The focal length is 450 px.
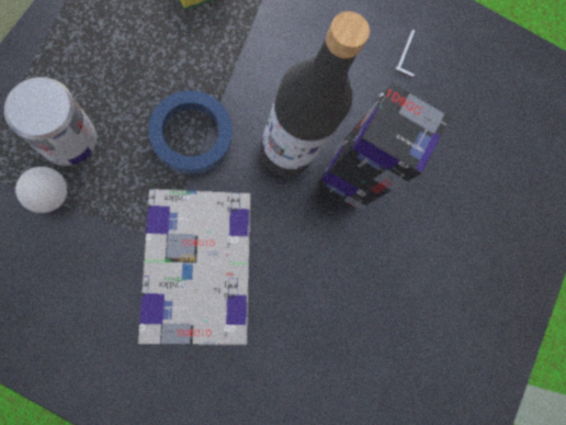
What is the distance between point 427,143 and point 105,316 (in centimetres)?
42.9

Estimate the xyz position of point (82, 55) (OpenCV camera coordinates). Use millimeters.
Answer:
(-280, -220, 611)

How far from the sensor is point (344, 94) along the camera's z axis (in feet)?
1.396

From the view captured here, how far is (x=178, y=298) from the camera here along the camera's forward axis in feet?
1.803

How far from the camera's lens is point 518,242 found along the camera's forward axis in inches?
26.22

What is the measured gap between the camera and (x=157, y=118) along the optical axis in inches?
23.15

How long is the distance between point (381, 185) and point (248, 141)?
20.5 centimetres

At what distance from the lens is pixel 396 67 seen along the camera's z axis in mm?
680

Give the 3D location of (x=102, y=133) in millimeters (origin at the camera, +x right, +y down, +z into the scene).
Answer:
(-244, -107, 597)

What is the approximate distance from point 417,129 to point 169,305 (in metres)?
0.348

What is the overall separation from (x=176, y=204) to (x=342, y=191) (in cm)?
22.0

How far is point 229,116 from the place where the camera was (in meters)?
0.604

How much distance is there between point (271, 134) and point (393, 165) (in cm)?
14.7

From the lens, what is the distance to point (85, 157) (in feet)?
1.896

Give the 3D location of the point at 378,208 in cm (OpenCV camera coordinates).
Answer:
(13.5, -0.7, 64.2)

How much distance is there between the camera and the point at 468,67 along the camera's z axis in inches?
27.80

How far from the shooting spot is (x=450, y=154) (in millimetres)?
674
